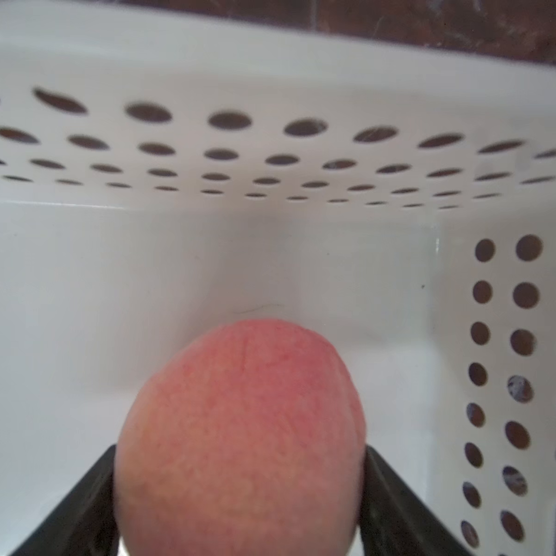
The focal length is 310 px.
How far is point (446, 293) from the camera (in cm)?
13.1
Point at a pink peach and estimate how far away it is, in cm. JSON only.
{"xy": [239, 434], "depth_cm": 7.1}
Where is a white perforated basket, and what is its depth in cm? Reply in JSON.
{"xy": [237, 144], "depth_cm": 7.0}
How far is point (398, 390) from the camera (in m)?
0.13
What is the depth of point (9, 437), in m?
0.11
